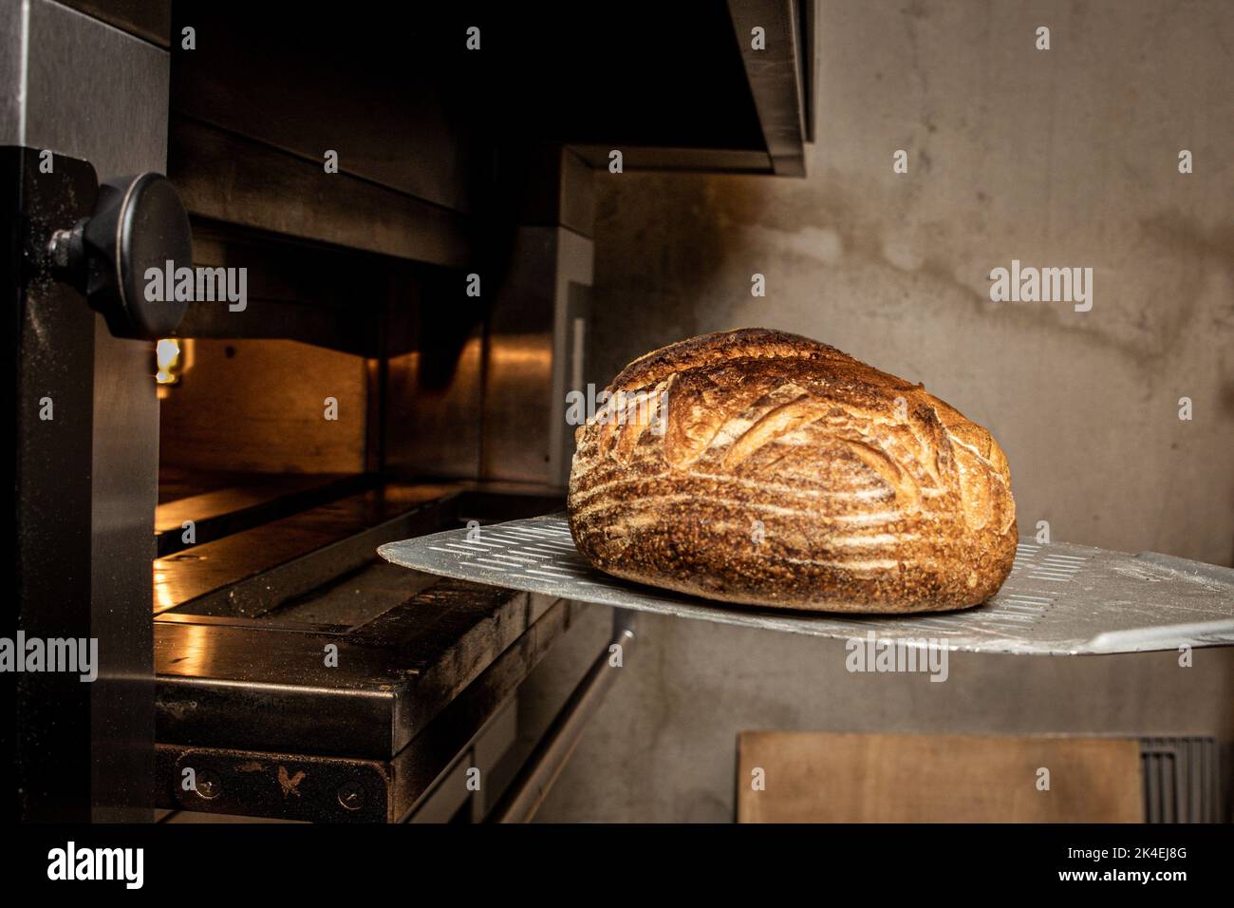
How long do you think the loaf of bread at (791, 481) is? Give it in feet. Number only.
0.8
how far away is the loaf of bread at (791, 481) from the camera in this shot
Give it in feet. Number only.
3.2
